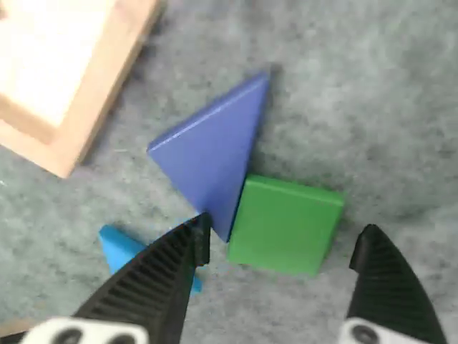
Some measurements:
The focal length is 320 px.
Input: How far is the green square from where the picture was taken? [cm] Just the number.
Output: 11
Input: 1 cm wide hole, the green square pass or not
(yes/no)
Output: no
Input: Report the depth value at the purple triangle. [cm] Just the number.
Output: 10
Input: How far is the green square at (286, 224) from the purple triangle at (211, 153)? [cm] Just the number.
Output: 4
